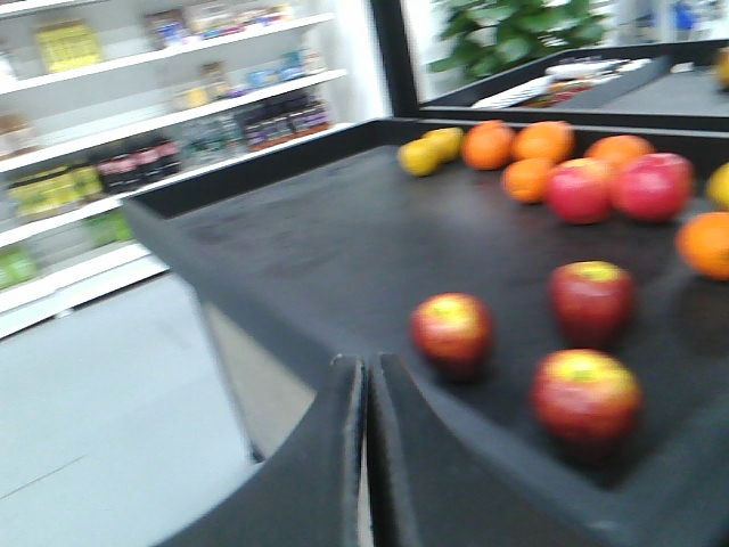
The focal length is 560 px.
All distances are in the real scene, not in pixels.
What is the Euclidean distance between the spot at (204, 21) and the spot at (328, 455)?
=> It's about 3.28 m.
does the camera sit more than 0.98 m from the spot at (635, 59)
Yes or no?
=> yes
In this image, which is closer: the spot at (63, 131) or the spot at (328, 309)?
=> The spot at (328, 309) is closer to the camera.
